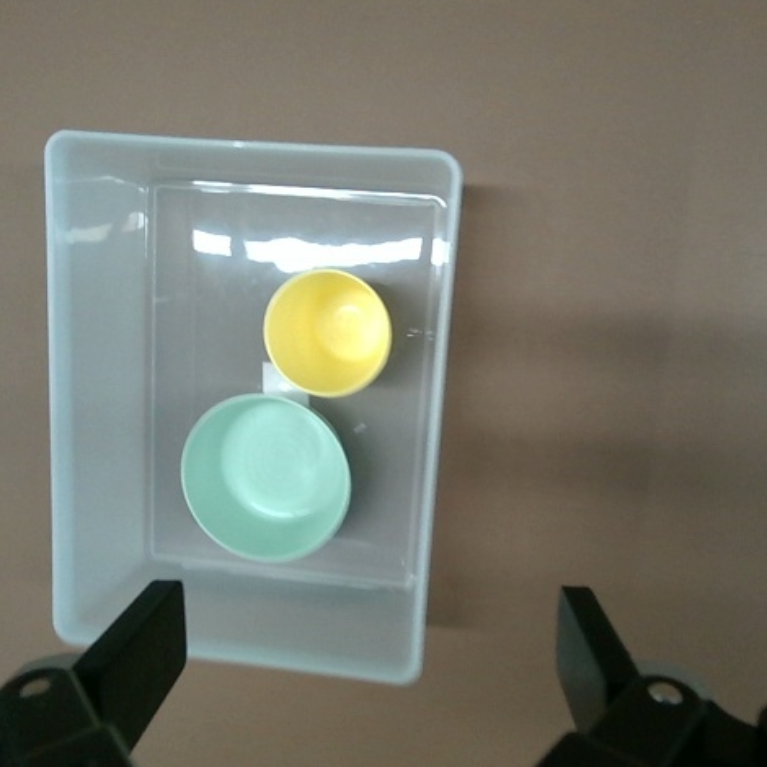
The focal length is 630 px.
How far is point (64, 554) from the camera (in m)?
0.411
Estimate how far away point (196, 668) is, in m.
0.518
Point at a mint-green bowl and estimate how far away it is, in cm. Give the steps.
Location: (265, 469)
Edges: (266, 395), (266, 560)
Size in pixels = 560 − 395 = 165 px
Actual size ≈ 12.1 cm
Distance = focal length × actual size ÷ size in pixels = 630 × 12.1 ÷ 165 = 46.2 cm
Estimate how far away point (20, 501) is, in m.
0.508
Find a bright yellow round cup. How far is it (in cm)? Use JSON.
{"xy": [327, 322], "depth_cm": 46.0}
